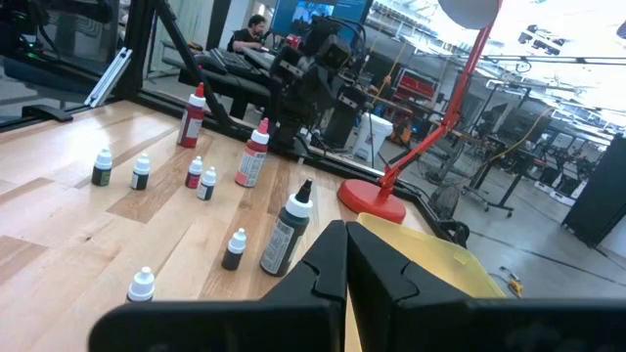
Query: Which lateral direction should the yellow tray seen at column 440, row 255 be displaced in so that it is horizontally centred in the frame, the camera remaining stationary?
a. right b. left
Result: b
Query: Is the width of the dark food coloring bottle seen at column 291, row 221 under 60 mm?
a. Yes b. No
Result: a
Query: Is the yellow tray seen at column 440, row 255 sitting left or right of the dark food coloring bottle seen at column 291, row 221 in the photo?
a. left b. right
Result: b
